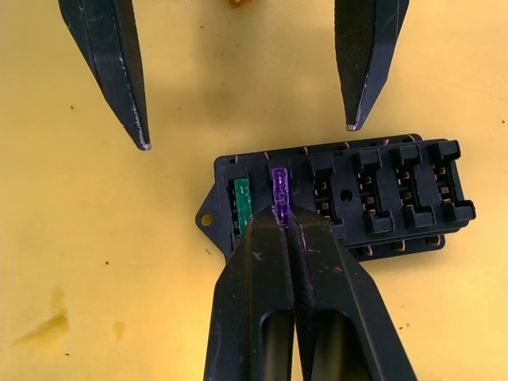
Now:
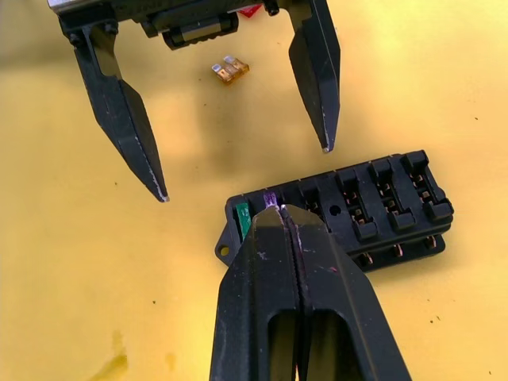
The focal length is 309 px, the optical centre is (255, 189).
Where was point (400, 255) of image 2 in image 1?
[402, 249]
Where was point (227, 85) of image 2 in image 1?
[233, 7]
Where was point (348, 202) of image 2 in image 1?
[361, 188]
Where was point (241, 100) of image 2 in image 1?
[249, 28]
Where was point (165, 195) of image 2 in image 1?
[147, 142]
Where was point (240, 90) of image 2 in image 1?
[249, 19]
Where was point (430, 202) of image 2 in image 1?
[448, 200]
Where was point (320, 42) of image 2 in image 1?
out of view
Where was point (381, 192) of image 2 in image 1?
[399, 181]
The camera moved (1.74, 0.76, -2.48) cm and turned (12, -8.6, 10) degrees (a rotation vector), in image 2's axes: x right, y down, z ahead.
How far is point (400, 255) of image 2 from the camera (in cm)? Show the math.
In image 1: (402, 249)
Lens distortion: small
Without the rotation = (402, 249) rotated by (-12, 8.6, -10) degrees = (491, 293)
Disparity in x = 491 - 400 = 91 px
Pixels from centre = 491 - 255 = 236 px
Depth = (focal length * move right - pixels from centre * move ahead) / disparity = (309 * 1.74 - 236 * (-2.48)) / 91 = (537.66 - (-585.28)) / 91 = 1122.94 / 91 = 12.3 cm
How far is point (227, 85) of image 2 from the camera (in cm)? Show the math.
In image 1: (233, 7)
Lens distortion: small
Without the rotation = (233, 7) rotated by (-12, 8.6, -10) degrees = (256, 88)
Disparity in x = 256 - 227 = 29 px
Pixels from centre = 256 - 255 = 1 px
Depth = (focal length * move right - pixels from centre * move ahead) / disparity = (309 * 1.74 - 1 * (-2.48)) / 29 = (537.66 - (-2.48)) / 29 = 540.14 / 29 = 18.6 cm
